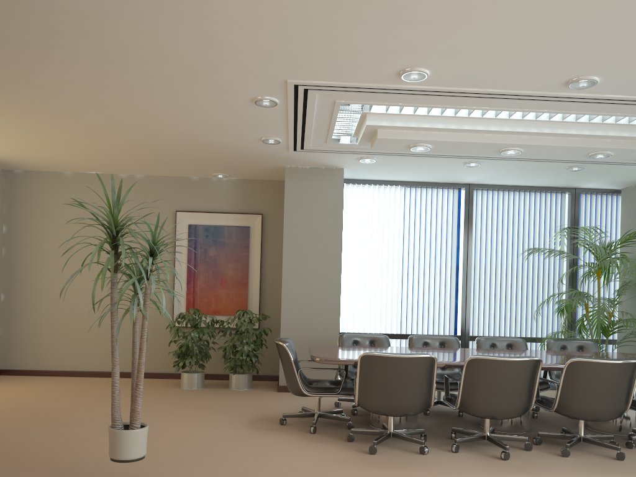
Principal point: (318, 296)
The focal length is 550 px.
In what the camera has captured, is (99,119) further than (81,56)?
Yes

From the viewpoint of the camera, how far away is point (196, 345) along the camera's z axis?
7.26m

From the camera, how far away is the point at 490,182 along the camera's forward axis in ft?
26.4

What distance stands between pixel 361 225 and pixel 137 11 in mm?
5119

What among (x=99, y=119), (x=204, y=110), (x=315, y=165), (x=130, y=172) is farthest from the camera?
(x=130, y=172)

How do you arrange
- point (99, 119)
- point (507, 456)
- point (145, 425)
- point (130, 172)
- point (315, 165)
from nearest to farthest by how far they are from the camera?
point (145, 425) < point (507, 456) < point (99, 119) < point (315, 165) < point (130, 172)

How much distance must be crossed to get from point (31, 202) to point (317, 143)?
4.65 m

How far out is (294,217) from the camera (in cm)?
737

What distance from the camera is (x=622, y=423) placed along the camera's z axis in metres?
5.48

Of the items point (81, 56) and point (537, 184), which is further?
point (537, 184)

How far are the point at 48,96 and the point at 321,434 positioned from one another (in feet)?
13.1

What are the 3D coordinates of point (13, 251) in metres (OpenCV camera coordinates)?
(-4.50, -0.66, 8.11)

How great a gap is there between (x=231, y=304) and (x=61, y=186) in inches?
121

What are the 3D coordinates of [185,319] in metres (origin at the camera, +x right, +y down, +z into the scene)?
(-1.89, 0.33, 7.82)

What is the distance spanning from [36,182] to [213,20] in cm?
580

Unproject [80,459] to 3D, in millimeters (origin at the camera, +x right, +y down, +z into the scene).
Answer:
(-1818, 1244, 4191)

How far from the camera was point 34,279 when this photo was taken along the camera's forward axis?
26.7ft

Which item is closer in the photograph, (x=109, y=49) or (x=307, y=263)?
(x=109, y=49)

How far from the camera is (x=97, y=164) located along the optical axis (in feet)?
24.9

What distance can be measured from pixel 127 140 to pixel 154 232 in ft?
11.0

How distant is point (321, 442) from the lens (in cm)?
487

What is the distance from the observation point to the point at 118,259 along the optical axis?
11.7ft

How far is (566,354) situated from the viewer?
5929mm
